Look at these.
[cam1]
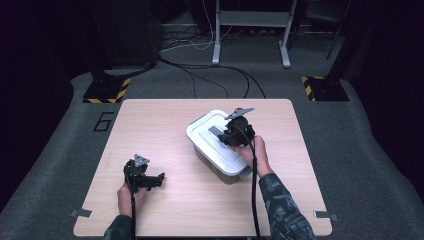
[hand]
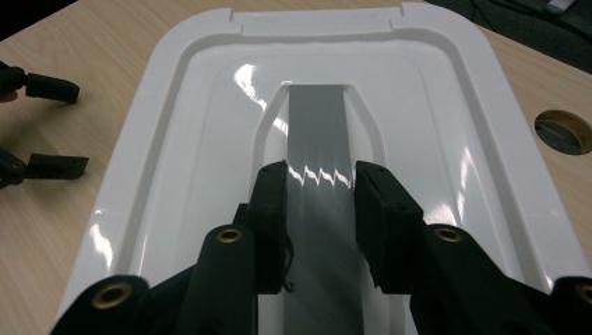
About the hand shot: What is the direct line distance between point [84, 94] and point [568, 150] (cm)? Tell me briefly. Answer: 48.1 centimeters or so.
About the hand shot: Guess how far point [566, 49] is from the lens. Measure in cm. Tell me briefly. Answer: I'd estimate 119.9 centimeters.
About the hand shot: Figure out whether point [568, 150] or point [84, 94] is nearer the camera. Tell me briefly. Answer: Point [568, 150] is closer.
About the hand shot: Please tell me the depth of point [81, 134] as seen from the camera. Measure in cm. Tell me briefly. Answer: About 29.8 centimeters.
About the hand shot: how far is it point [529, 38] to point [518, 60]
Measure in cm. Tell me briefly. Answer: The distance is about 124.7 centimeters.
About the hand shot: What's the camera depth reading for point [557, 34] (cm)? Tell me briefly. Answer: Estimated at 124.0 centimeters.
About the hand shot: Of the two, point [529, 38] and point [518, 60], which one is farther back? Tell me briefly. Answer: Farther: point [529, 38]
